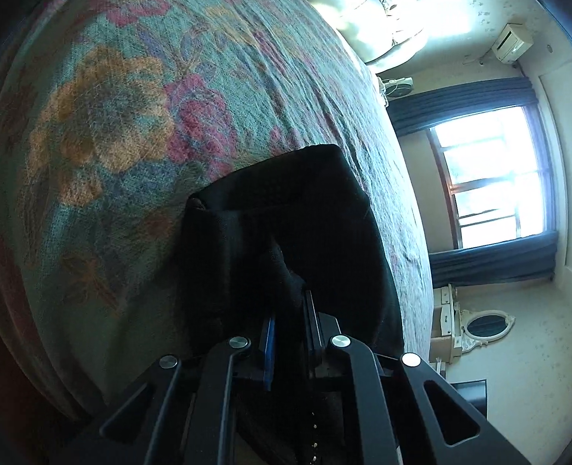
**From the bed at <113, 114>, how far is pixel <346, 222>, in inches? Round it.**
Close to 6 in.

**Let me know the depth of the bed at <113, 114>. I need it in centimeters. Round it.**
The depth is 7 cm.

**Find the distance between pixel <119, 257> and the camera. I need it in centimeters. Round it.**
Maybe 7 cm.

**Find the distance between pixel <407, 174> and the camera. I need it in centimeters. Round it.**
It's about 123 cm away.

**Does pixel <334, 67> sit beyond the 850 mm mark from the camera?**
no

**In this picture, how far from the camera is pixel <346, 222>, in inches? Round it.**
Pixel <346, 222> sits about 6 in away.

